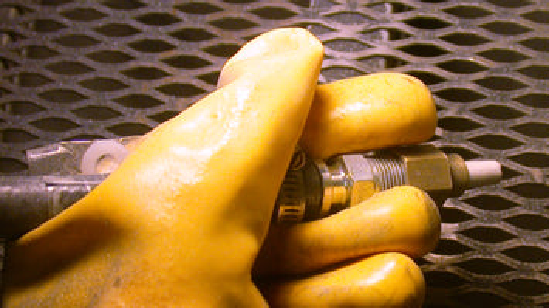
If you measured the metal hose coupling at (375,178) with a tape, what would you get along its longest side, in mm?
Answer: Approximately 87 millimetres.
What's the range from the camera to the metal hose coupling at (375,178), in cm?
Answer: The camera is 49.5 centimetres from the metal hose coupling at (375,178).
